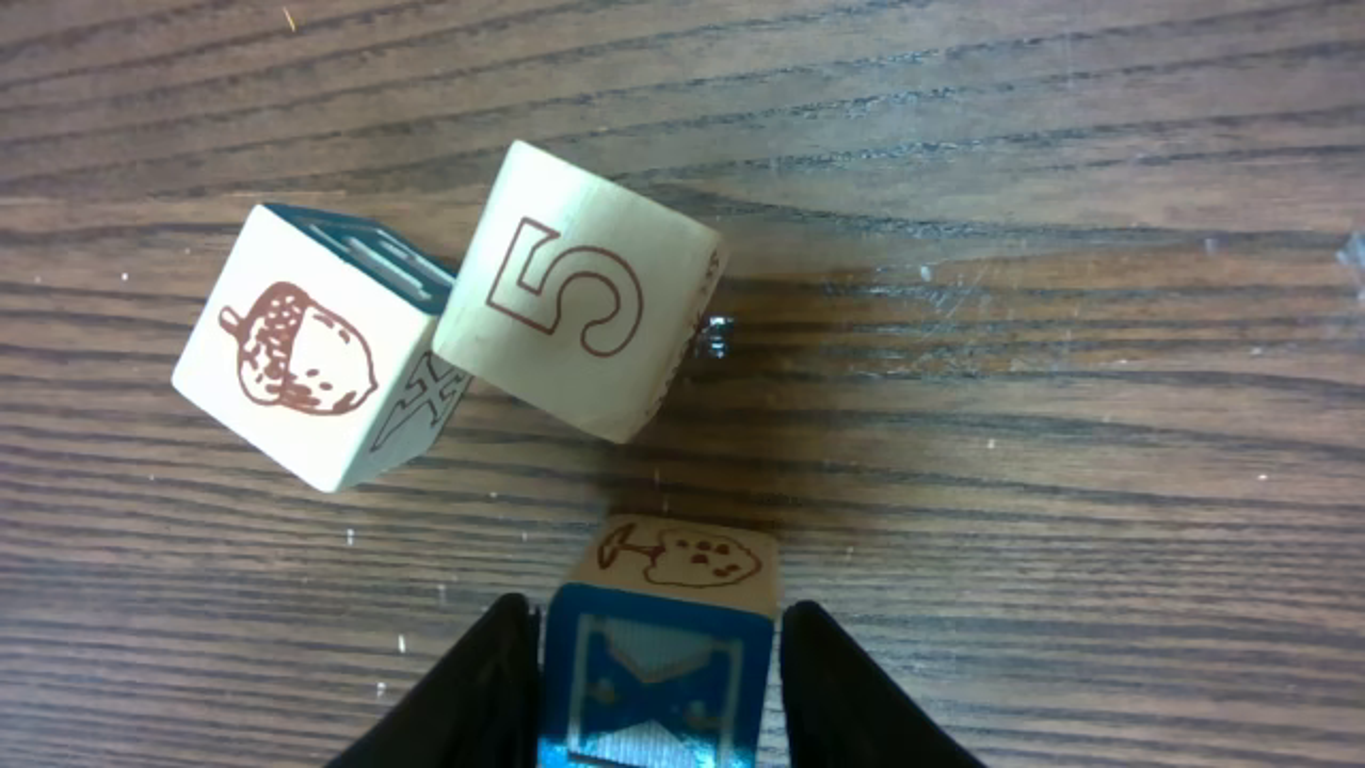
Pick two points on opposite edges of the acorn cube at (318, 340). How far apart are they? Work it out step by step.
Physical size ≈ 3.9 cm
Edge pixels: (213, 288), (453, 408)
Size in pixels = √((453 - 213)² + (408 - 288)²) = 268 px
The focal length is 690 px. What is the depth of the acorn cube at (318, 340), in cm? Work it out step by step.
Depth = focal length × physical size / size in pixels = 690 × 3.9 / 268 = 10.0 cm
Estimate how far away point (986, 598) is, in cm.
11.6
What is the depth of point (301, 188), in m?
0.124
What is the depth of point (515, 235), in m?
0.089
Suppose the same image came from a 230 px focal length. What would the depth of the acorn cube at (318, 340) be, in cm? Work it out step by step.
Depth = focal length × physical size / size in pixels = 230 × 3.9 / 268 = 3.3 cm
